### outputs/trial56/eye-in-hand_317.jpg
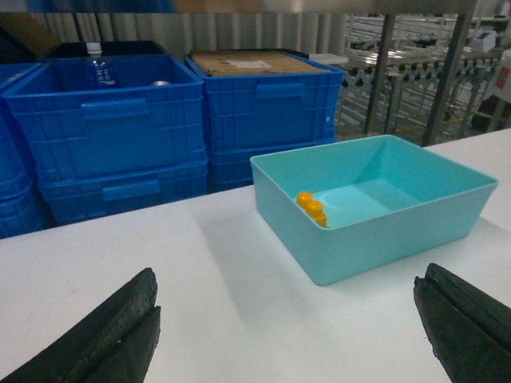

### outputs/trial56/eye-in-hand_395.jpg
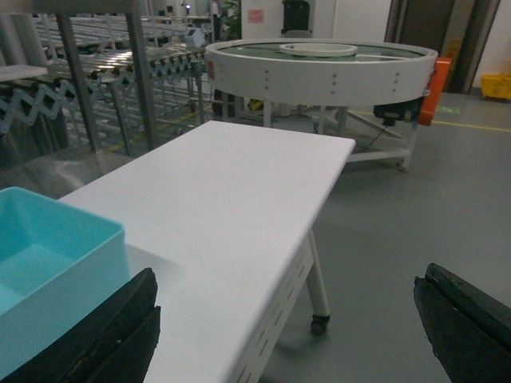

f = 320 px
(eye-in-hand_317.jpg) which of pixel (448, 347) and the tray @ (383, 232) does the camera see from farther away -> The tray @ (383, 232).
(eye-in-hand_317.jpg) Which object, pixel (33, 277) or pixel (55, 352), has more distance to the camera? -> Pixel (33, 277).
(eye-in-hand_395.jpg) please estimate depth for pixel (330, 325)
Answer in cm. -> 125 centimeters.
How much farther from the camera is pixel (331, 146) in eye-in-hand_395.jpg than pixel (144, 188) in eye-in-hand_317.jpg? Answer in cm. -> 25 centimeters.
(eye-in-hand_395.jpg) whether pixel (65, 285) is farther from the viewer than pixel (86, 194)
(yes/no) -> No.
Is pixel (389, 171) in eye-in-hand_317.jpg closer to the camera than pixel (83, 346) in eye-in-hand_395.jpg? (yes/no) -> No.
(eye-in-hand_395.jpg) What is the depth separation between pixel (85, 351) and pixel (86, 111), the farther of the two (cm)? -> 136 centimeters.
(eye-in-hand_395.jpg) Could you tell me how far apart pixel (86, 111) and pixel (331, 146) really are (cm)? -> 114 centimeters.
